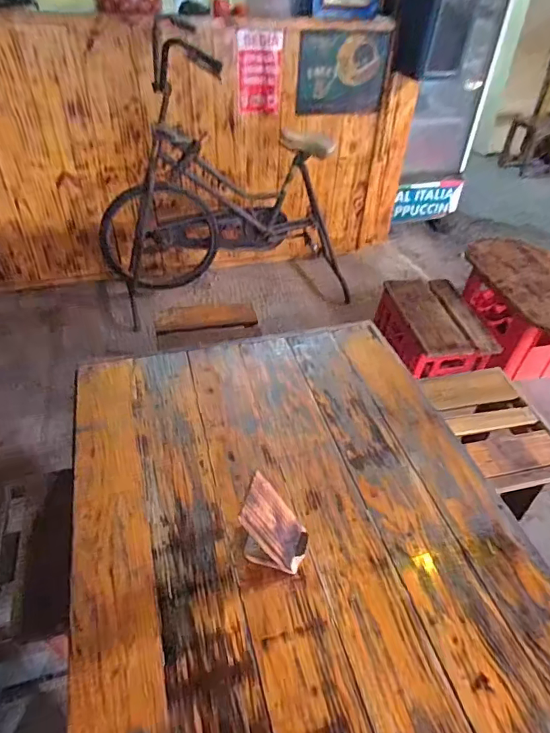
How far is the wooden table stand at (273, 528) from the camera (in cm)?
67.7
